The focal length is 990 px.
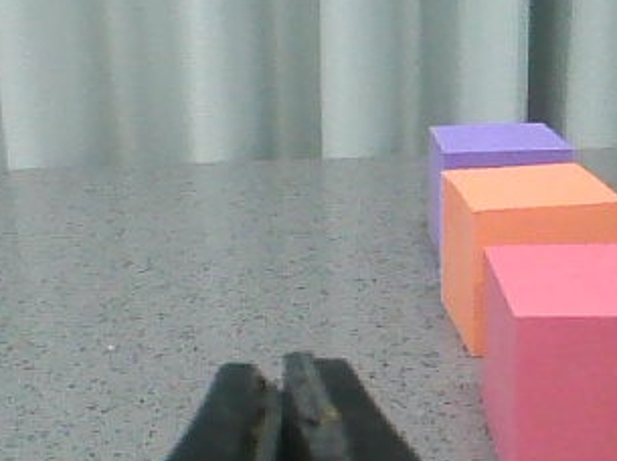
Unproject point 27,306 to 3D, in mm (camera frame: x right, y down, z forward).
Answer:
(-132, 36, 465)

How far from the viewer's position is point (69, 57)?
712mm

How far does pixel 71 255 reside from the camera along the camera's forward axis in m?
0.533

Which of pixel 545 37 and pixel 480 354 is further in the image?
pixel 545 37

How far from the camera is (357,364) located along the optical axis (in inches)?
15.54

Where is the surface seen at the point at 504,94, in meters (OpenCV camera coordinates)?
(0.140, -0.098, 0.711)

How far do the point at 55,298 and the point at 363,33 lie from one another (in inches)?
12.80

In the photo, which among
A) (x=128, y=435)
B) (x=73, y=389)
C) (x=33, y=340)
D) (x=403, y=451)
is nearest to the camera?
(x=403, y=451)

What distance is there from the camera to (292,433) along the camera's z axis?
10.9cm

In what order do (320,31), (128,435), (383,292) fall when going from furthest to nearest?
(320,31) > (383,292) > (128,435)

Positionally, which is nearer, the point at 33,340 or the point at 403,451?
the point at 403,451

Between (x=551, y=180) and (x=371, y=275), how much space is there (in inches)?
4.41

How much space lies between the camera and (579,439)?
0.296 m

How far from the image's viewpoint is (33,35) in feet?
2.273

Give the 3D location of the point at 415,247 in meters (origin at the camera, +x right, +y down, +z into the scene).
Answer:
(0.057, 0.009, 0.526)

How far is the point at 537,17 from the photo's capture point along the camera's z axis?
72.3cm

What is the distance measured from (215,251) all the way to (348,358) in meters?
0.153

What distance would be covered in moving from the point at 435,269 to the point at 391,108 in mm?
254

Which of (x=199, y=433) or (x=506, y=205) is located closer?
(x=199, y=433)

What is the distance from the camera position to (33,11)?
689 millimetres

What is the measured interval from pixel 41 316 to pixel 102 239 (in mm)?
112

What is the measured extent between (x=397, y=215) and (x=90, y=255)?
0.178 m

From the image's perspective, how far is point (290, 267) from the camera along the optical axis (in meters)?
0.505
